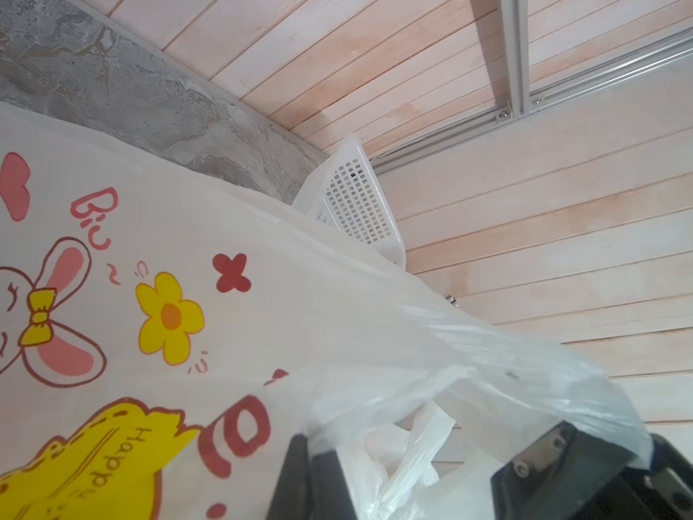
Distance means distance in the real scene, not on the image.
Next, the distance between pixel 525,229 and pixel 483,117.
roughly 9.2 inches
So how far away from us is pixel 483,117 in this picture?
roughly 30.5 inches
From the camera, how far is pixel 379,8?
roughly 18.4 inches
Work out how far pixel 479,272 is from pixel 442,144.
roughly 10.8 inches
Checking: how far is pixel 442,144 from my camera right now?
roughly 32.0 inches
Quick one: depth of pixel 479,272?
roughly 31.6 inches
Guess how far pixel 525,229 is from the lens.
roughly 30.3 inches
how far away is pixel 509,209 from the camera in this shot
roughly 30.8 inches
